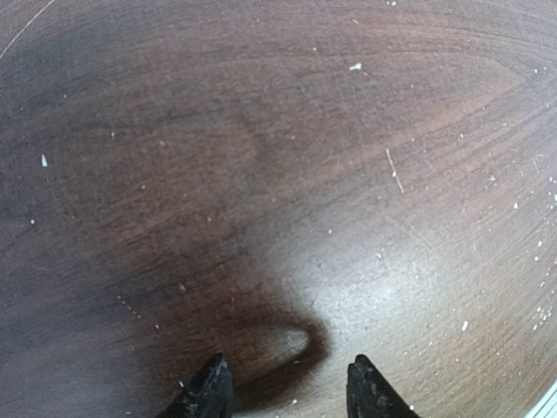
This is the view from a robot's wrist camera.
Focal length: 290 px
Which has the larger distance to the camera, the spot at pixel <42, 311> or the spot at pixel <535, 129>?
Of the spot at pixel <42, 311> and the spot at pixel <535, 129>, the one sitting further away is the spot at pixel <535, 129>.
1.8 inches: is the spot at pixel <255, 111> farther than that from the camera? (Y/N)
Y
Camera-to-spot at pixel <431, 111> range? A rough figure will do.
In camera coordinates, the spot at pixel <431, 111> has a depth of 4 inches.
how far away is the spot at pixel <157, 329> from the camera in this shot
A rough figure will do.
Looking through the camera, the spot at pixel <157, 329> is about 4 inches away.
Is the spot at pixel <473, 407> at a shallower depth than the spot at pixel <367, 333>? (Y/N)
N
